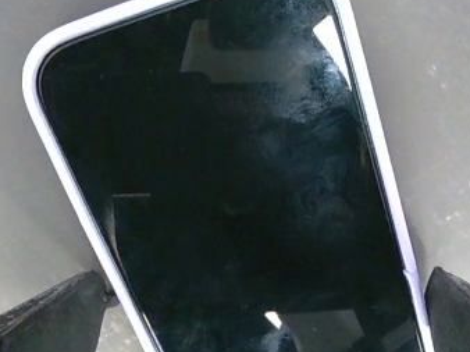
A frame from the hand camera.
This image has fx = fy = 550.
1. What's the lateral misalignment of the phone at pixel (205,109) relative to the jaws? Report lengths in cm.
Best guess: 1.3 cm left.
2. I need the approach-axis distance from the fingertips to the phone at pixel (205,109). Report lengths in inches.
I'd say 0.8 in.
